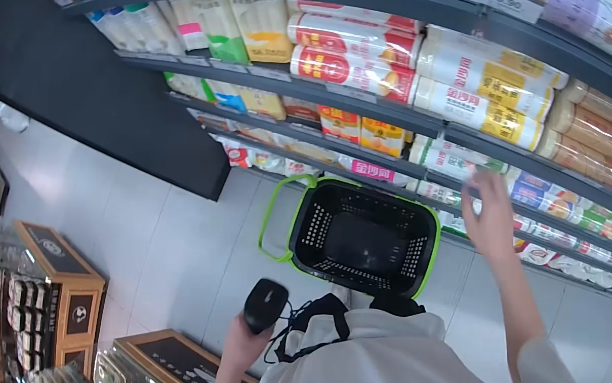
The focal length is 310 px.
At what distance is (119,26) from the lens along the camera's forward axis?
0.676 meters

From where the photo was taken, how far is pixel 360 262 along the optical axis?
1.482m

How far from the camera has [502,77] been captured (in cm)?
39.2

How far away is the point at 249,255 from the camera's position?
1765 mm

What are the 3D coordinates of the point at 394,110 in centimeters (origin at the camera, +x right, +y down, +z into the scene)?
(16.3, -15.2, 54.6)

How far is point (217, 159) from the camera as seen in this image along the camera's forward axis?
1586 millimetres

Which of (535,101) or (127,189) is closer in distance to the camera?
(535,101)

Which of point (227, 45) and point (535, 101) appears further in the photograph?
point (227, 45)

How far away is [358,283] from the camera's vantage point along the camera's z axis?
1109 millimetres

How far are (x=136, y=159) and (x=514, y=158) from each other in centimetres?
132.6

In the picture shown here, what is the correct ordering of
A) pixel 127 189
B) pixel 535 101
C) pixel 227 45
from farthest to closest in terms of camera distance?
pixel 127 189
pixel 227 45
pixel 535 101

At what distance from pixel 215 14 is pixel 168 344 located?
1.528 meters

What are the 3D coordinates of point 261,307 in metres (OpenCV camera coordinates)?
(-0.079, 0.196, 0.500)

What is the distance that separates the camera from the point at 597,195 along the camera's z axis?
0.427 metres

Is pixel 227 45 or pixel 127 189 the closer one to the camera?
pixel 227 45

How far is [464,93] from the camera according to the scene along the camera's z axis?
17.91 inches

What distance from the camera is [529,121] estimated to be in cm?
41.6

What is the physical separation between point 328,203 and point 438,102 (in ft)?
3.138

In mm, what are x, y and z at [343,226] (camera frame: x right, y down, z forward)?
(180, 167, 1472)

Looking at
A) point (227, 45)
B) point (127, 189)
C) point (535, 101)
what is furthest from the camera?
point (127, 189)

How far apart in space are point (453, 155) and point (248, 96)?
61.2 centimetres

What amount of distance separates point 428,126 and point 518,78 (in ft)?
0.641

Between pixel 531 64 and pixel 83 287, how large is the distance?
94.66 inches
